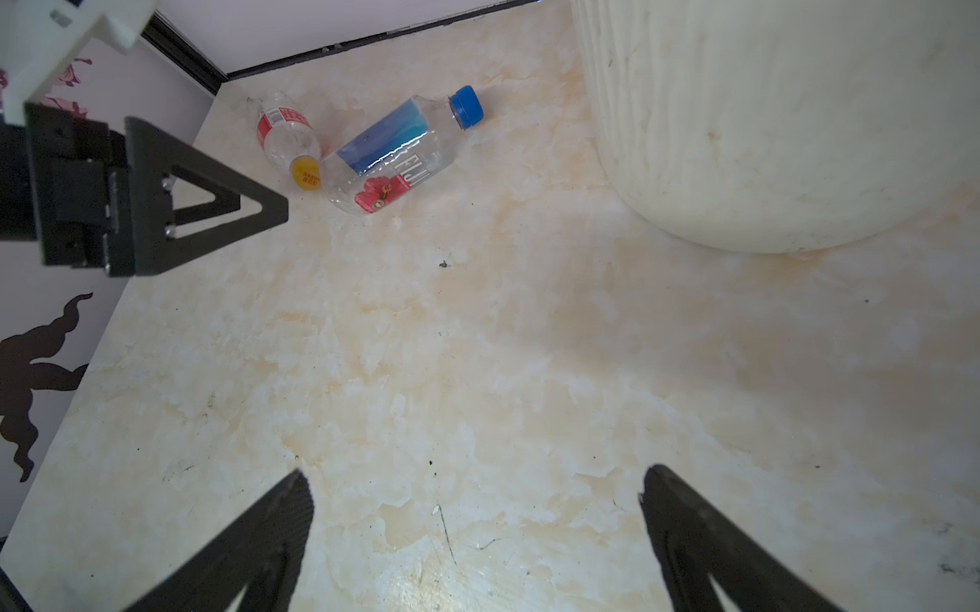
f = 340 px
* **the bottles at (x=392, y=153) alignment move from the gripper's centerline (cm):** left: 8.4, then up: 5.4
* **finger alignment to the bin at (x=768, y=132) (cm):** right: 11.3, then up: 8.1
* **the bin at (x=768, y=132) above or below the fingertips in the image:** above
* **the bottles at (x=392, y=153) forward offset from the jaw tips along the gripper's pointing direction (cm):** 28.3
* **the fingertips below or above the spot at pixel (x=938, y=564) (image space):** above
